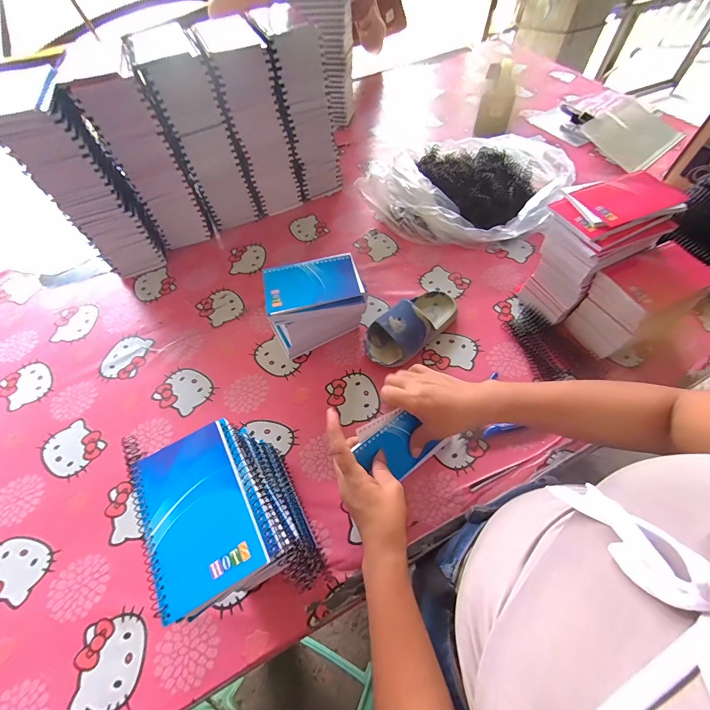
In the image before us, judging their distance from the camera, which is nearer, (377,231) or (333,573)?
(333,573)

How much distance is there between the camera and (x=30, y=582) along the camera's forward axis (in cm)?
40.0

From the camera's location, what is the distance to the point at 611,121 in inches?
32.50

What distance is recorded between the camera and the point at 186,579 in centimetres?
25.6

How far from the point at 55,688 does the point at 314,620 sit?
0.271m

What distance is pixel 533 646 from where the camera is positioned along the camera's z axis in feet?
0.628

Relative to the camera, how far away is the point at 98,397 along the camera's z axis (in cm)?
52.7

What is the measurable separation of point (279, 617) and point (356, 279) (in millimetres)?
415

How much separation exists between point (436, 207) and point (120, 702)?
2.577ft

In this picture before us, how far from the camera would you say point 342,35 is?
803 mm

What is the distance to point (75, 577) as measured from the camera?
402mm

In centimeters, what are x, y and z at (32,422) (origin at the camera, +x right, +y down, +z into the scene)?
(-48.4, 10.1, 50.6)

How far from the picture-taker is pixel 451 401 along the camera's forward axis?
377 millimetres

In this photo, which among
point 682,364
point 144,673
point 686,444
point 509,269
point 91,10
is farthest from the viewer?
point 91,10

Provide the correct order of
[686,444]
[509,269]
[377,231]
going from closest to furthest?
[686,444] < [509,269] < [377,231]

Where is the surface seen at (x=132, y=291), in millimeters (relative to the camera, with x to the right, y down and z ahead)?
(-423, -120, 641)

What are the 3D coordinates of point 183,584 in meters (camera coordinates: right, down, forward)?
(-0.129, 0.173, 0.255)

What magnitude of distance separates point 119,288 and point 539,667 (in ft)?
2.555

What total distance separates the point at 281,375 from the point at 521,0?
8.906 feet

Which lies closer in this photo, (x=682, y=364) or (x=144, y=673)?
(x=144, y=673)

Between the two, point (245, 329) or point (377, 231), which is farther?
point (377, 231)

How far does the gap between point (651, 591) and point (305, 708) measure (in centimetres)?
127.0

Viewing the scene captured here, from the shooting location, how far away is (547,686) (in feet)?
0.560
